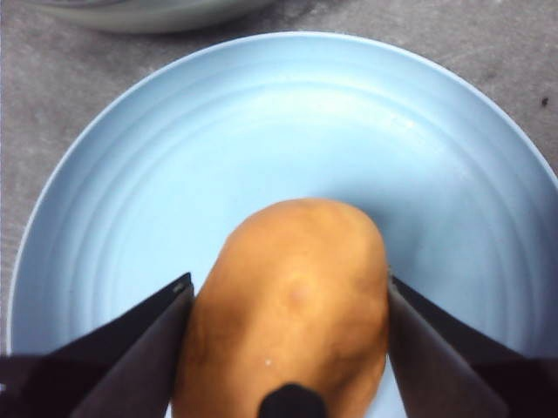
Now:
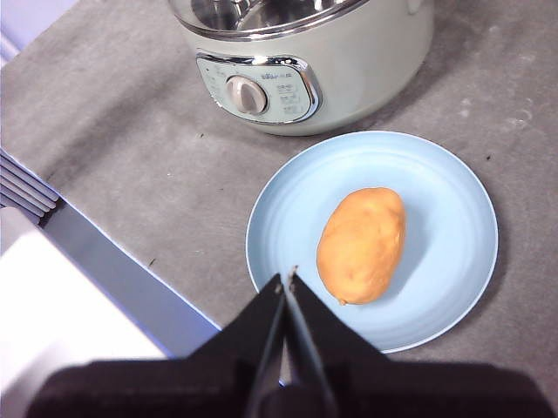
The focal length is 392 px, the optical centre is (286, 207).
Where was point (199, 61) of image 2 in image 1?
out of view
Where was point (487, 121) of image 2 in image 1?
[541, 17]
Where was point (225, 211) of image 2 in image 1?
out of view
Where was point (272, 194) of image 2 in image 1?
[77, 187]
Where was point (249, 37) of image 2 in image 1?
out of view
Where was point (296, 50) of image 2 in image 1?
out of view
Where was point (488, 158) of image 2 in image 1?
[545, 102]
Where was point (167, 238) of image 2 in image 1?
out of view
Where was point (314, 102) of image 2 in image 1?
out of view
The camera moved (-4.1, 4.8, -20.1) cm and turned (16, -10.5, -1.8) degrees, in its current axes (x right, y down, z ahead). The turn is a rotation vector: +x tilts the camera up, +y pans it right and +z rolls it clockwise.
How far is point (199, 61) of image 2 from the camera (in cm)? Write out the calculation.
Match in image 1: out of view, so can't triangulate
Estimated depth ≈ 36.6 cm
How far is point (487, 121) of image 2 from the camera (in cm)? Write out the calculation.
Match in image 1: (541, 17)
Lens distortion: small
Corrected for the turn = (541, 17) rotated by (-16, 10.5, 1.8) degrees = (631, 131)
Parallax in x = 631 - 487 = 144 px
Pixels from centre = 631 - 286 = 345 px
Depth = (focal length * move right - pixels from centre * move ahead) / parallax = (392 * (-4.1) - 345 * (-20.1)) / 144 = (-1607.2 - (-6934.5)) / 144 = 5327.3 / 144 = 37.0 cm
